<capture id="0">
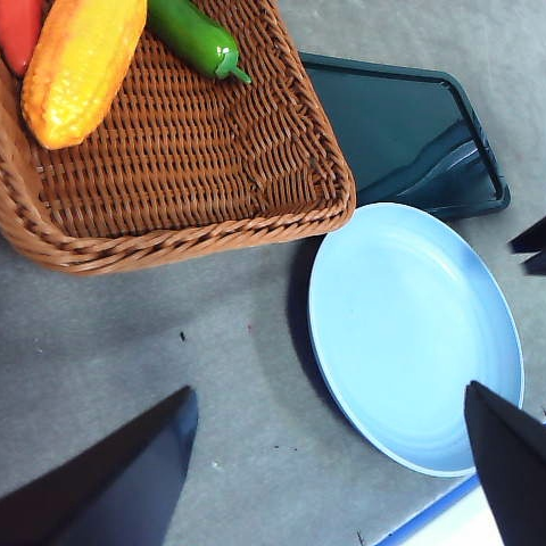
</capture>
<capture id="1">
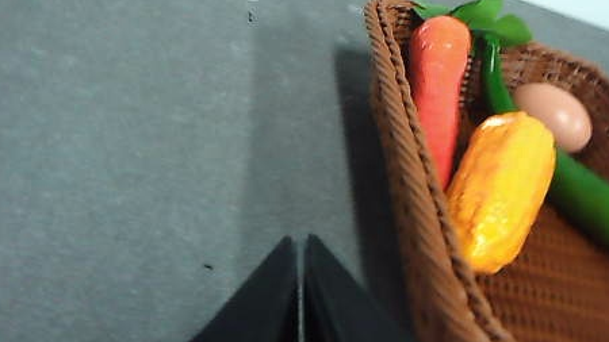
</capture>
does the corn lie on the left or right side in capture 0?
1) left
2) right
1
